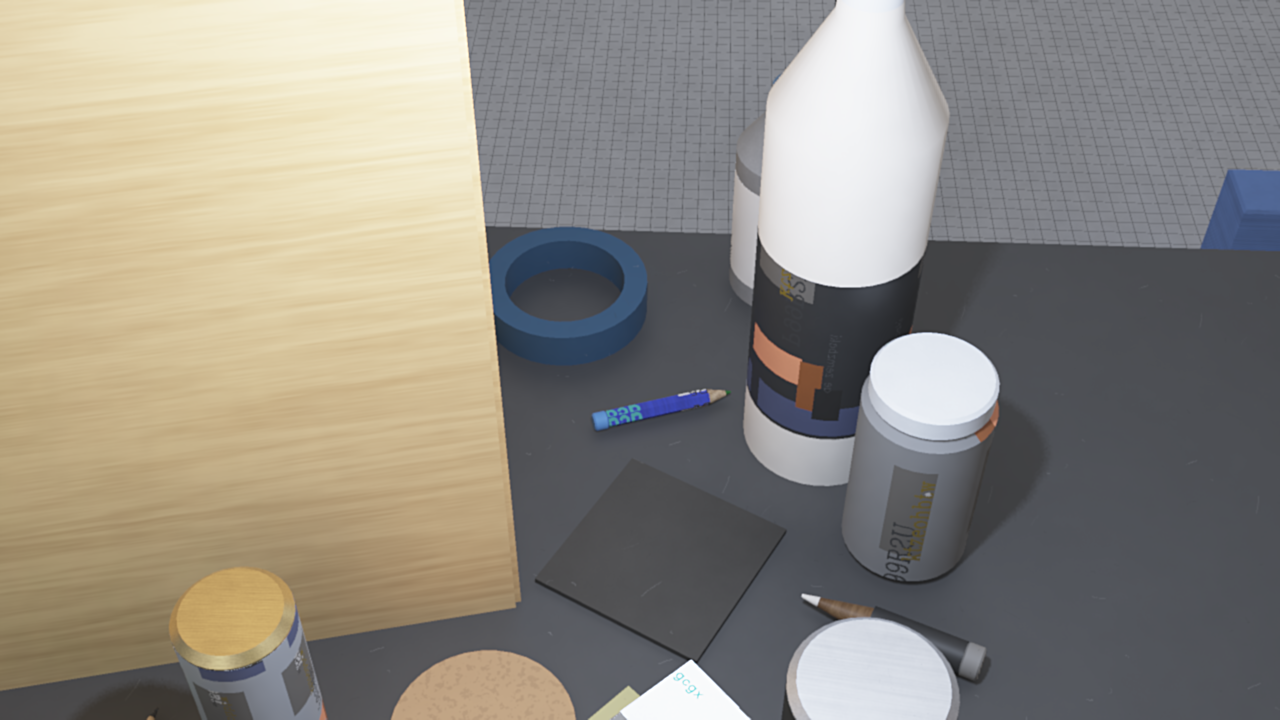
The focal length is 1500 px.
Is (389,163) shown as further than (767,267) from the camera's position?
No

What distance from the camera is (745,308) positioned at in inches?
37.92

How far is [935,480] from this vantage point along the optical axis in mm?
745

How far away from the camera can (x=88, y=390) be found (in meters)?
0.632

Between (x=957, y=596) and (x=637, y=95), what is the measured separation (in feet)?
6.527

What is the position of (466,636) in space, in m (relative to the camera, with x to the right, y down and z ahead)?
(-0.091, 0.146, 0.787)

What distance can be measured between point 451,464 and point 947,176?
1.952 meters

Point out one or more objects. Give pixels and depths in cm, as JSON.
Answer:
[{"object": "pencil", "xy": [655, 408], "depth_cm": 88.9}, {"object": "tile", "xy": [662, 559], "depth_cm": 81.8}]

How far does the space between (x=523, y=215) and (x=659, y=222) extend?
0.735ft

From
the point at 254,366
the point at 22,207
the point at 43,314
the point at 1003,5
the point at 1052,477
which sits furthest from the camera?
the point at 1003,5

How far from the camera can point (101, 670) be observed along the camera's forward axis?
769mm

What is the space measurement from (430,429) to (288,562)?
0.113 meters

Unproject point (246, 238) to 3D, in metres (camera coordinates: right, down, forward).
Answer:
(-0.156, -0.048, 0.592)

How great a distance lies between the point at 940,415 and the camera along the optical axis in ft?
2.366

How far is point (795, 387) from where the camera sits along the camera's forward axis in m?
0.809

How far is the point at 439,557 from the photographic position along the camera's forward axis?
2.485 ft

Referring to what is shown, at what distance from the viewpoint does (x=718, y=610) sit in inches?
31.27

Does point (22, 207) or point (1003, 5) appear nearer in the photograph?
point (22, 207)
